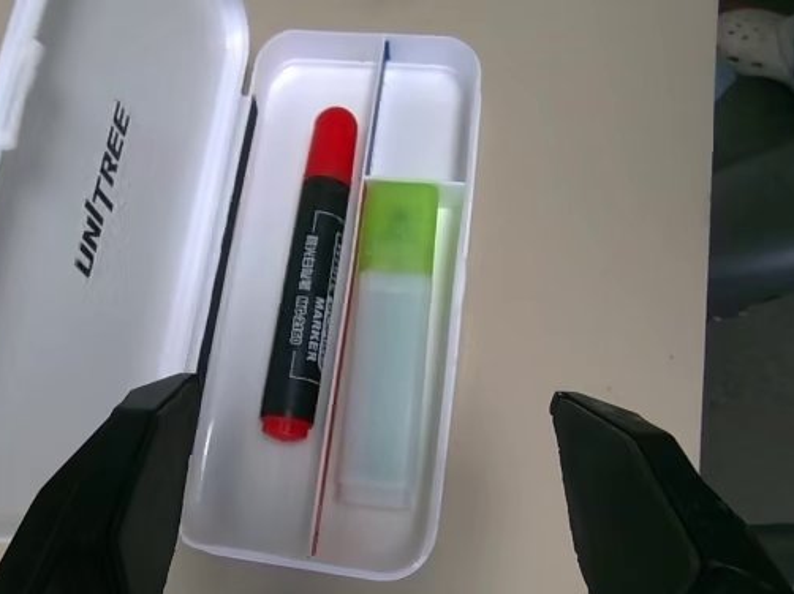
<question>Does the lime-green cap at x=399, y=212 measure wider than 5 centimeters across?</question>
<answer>No.</answer>
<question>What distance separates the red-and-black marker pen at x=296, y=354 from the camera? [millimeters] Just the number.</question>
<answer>207</answer>
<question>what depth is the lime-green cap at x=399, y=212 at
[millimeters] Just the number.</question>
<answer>219</answer>
